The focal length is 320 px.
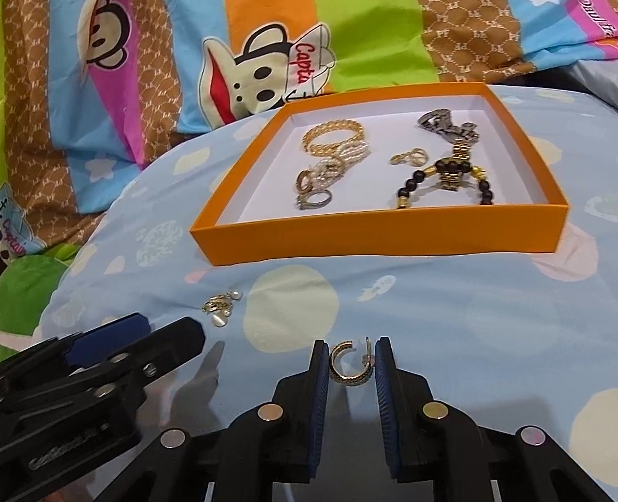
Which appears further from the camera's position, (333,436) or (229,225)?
(229,225)

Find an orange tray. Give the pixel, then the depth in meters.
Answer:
[381,242], 0.156 meters

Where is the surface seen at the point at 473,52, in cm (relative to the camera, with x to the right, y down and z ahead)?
(21.2, -28.0, 33.5)

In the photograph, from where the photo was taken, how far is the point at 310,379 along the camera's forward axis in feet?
0.307

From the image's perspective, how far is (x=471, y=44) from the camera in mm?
327

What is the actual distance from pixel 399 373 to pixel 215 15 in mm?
518

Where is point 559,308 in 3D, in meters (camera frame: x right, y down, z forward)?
(0.112, 0.025, 0.110)

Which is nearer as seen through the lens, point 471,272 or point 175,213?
point 471,272

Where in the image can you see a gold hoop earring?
(348, 364)

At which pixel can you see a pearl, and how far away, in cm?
(223,308), 17.5 cm

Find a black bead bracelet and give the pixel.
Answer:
(454, 165)

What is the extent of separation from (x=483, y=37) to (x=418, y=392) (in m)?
0.445

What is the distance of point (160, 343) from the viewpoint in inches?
4.73

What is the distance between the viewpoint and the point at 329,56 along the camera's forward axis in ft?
1.330

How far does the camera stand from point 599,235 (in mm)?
126

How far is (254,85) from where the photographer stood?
417mm

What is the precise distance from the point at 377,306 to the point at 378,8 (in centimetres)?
42.4

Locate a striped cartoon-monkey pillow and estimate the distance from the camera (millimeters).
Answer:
(298,16), 375 millimeters

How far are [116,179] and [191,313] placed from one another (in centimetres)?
48.5

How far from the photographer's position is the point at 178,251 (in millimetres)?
235

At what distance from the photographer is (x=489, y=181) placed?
0.185 meters

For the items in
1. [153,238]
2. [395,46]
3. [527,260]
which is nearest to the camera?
[527,260]
